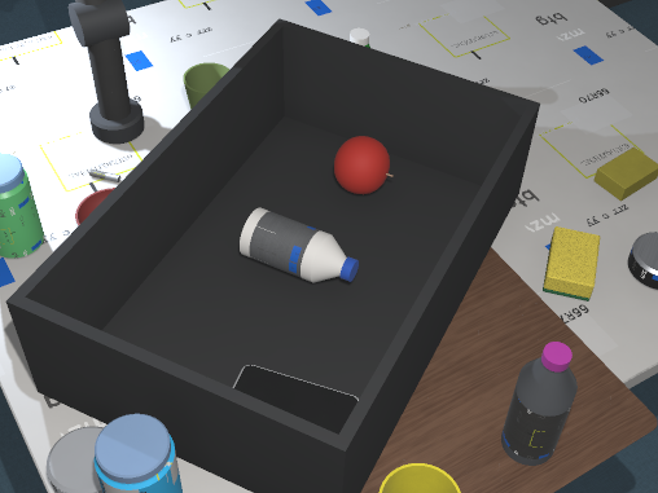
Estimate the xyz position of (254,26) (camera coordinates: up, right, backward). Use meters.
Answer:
(0.382, -0.129, -1.675)

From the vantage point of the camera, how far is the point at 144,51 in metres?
1.618

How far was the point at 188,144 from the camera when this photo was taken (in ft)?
4.103

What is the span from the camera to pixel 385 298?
4.142 ft

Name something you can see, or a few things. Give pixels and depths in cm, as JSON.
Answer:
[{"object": "sponge", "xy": [571, 264], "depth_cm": 127.1}, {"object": "bottle", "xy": [539, 406], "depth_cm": 101.4}]

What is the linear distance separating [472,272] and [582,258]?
0.156 meters

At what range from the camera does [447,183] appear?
1.416m

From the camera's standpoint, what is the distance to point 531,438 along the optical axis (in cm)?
105.8

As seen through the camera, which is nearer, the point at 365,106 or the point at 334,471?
the point at 334,471

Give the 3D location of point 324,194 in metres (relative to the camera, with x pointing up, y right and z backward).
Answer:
(0.075, -0.006, -1.392)

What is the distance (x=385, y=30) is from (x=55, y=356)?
886mm

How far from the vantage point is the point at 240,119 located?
1.367m

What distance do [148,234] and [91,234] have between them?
0.132 m

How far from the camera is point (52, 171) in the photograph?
1.414 m

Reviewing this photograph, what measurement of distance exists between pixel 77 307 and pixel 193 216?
0.254 meters

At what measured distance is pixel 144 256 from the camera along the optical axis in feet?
4.101
